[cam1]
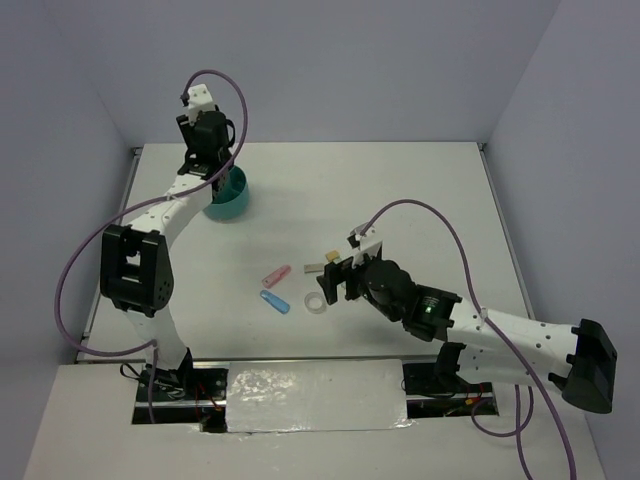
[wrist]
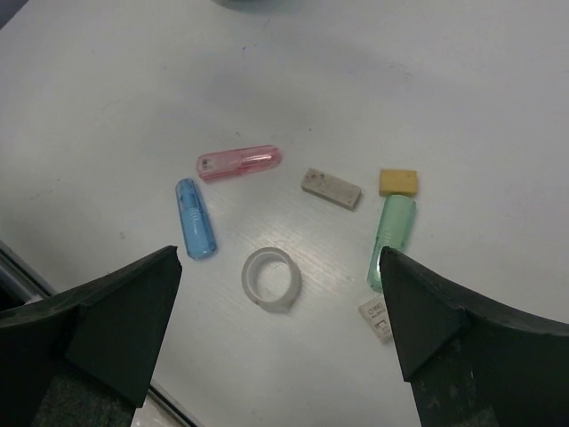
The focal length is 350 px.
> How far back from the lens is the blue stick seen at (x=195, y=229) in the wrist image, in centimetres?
approx. 33.2 cm
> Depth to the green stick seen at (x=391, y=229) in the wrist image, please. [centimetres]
approx. 30.0 cm
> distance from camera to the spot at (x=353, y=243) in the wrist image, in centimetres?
approx. 31.4 cm
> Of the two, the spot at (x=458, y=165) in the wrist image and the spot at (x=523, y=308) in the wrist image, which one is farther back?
the spot at (x=458, y=165) in the wrist image
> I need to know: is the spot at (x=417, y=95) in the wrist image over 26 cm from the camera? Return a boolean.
true
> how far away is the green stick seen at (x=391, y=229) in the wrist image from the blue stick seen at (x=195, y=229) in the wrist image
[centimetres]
approx. 18.1 cm
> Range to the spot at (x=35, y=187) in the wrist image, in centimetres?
approx. 40.0 cm
